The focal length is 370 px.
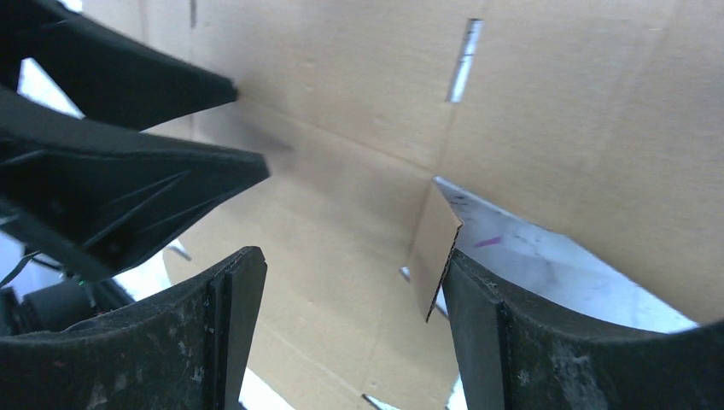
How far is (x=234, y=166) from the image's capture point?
6.50 inches

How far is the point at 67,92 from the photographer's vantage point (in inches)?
7.11

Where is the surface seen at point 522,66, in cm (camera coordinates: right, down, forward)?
(5.6, -4.9, 12.9)

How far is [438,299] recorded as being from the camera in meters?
0.172

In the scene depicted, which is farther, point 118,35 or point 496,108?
point 118,35

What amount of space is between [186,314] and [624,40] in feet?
0.473

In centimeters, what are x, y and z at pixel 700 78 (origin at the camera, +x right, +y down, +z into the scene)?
(9.5, -3.6, 10.4)

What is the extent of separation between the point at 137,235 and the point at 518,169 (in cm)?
16.2

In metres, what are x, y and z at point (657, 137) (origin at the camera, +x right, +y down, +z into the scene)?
(0.090, -0.021, 0.112)

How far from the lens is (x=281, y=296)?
243 mm

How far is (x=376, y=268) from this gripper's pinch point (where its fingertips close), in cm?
4.4

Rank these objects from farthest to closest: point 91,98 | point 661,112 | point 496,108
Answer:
point 91,98
point 496,108
point 661,112

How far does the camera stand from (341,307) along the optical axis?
0.212 meters

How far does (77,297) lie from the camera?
431 mm

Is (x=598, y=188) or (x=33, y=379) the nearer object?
(x=33, y=379)

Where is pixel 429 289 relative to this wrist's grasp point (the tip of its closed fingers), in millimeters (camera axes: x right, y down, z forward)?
(31, 14, -1)

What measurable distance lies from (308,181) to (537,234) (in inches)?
4.63

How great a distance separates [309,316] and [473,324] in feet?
0.482

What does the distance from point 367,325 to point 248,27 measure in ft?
0.578

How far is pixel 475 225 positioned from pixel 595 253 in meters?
0.043

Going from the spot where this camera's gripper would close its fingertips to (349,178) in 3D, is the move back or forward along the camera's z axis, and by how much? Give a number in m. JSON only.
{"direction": "forward", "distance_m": 0.037}

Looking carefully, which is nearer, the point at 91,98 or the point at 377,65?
the point at 377,65

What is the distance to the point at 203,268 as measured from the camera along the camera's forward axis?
0.291 m

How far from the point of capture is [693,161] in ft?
0.357

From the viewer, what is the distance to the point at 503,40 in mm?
131

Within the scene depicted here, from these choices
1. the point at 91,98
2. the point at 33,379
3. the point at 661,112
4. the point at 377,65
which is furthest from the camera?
the point at 91,98

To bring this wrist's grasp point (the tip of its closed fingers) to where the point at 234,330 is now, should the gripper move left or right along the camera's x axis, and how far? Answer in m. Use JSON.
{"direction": "left", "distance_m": 0.035}
